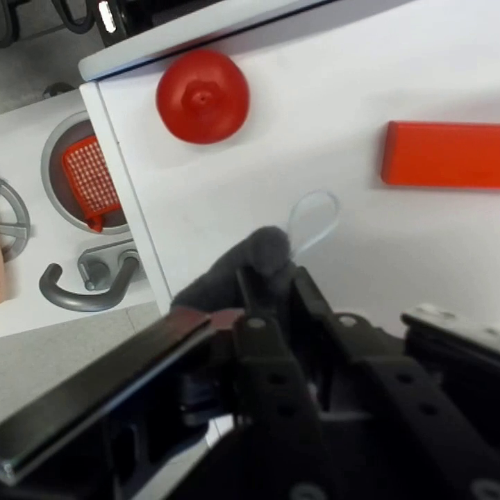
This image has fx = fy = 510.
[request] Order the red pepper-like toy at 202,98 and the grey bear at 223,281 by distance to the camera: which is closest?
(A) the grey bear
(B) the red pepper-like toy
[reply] A
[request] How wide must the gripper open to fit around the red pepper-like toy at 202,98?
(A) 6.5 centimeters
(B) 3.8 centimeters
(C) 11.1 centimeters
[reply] B
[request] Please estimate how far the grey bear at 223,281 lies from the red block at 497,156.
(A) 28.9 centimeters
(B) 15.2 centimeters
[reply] B
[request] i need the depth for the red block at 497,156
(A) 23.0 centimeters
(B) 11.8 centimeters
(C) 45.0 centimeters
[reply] A
